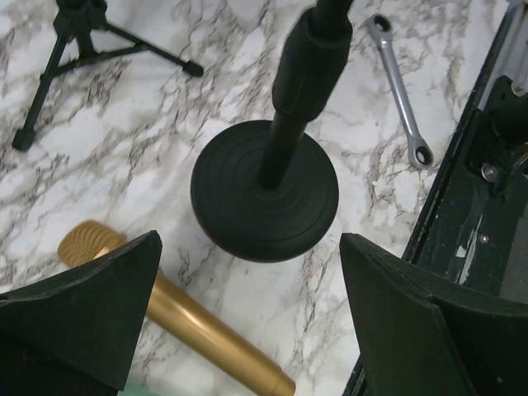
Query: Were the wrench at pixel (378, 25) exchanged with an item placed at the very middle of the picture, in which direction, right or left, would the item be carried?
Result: right
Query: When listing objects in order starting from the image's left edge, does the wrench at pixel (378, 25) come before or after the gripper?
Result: after
